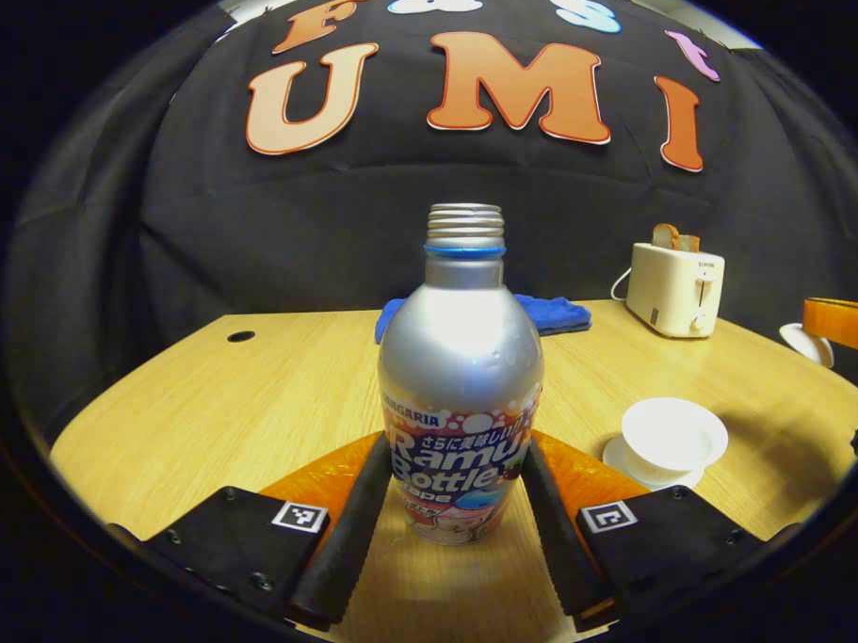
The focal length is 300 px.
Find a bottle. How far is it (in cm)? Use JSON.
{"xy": [460, 354], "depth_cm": 8.4}
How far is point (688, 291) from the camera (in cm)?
34.9
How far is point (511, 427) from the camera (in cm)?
9.3
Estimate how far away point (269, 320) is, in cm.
49.8
